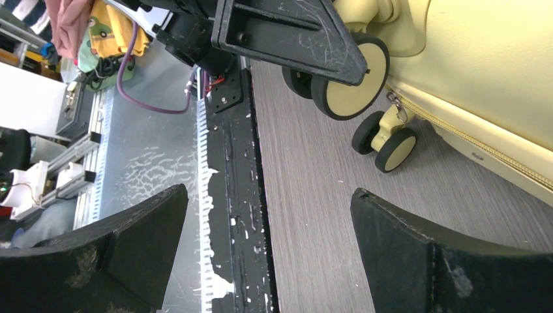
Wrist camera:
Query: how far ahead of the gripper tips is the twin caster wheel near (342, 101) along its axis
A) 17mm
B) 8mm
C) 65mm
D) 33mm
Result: C)
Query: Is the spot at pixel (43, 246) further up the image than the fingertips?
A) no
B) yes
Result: A)
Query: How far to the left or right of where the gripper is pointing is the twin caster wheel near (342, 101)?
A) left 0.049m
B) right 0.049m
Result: B)
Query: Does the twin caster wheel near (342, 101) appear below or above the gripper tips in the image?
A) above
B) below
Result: A)
